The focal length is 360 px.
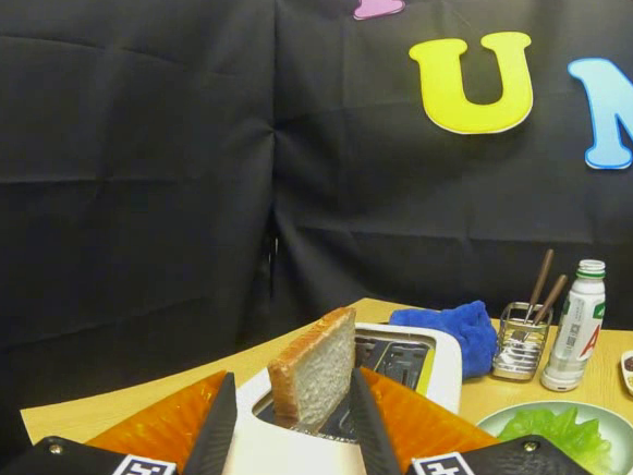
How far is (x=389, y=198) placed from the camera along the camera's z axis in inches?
34.42

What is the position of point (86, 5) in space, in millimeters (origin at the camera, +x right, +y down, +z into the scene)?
(-517, -611, 510)

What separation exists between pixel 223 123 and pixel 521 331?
87.0cm

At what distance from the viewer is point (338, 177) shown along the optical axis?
95.1 centimetres

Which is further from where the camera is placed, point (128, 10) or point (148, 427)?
point (128, 10)

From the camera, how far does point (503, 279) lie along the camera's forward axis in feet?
2.37

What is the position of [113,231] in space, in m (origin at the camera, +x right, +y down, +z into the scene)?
(-0.437, -0.014, 0.684)

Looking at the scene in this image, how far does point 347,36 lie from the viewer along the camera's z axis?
88.2 centimetres

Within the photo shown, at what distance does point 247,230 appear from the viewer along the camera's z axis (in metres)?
1.00

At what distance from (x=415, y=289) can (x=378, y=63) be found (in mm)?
684

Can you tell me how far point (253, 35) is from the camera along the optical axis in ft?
3.02

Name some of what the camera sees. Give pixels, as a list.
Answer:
- toaster slice (312,369)

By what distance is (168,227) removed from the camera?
0.80 metres

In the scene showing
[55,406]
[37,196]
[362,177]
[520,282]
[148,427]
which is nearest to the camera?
[148,427]

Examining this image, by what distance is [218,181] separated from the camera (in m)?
0.90

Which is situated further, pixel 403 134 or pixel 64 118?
pixel 403 134

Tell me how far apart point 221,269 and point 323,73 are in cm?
70.5

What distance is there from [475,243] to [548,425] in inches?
22.01
